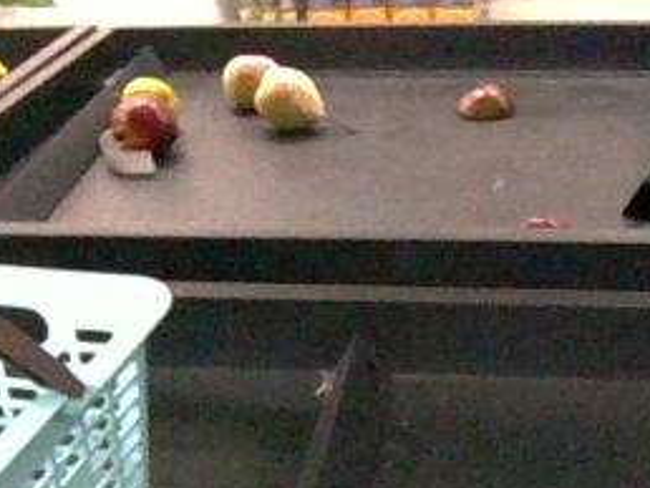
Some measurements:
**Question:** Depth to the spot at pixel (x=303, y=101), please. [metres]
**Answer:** I'd say 1.314 m.

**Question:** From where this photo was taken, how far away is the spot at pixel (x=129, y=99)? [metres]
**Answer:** Around 1.313 m.

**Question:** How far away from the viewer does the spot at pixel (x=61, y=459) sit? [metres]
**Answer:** Maybe 0.518 m.

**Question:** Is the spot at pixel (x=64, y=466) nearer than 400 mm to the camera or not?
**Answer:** no

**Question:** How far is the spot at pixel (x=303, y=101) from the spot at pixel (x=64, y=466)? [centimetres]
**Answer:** Just about 84.9 cm.

